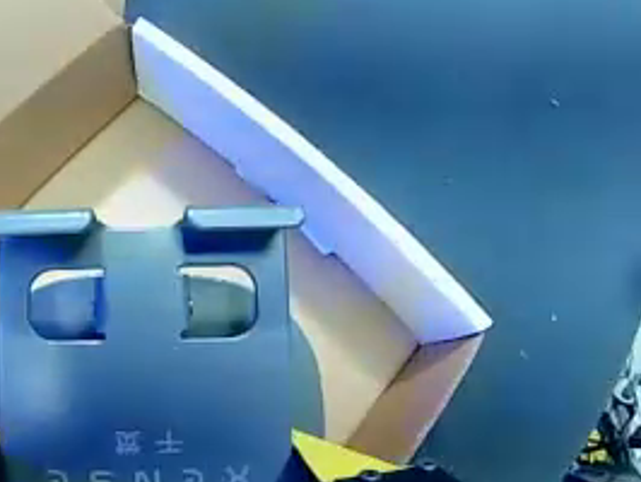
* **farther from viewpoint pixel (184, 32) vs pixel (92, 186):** Pixel (184, 32)
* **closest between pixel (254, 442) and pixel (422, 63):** Pixel (254, 442)
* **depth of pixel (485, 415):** 0.18 meters
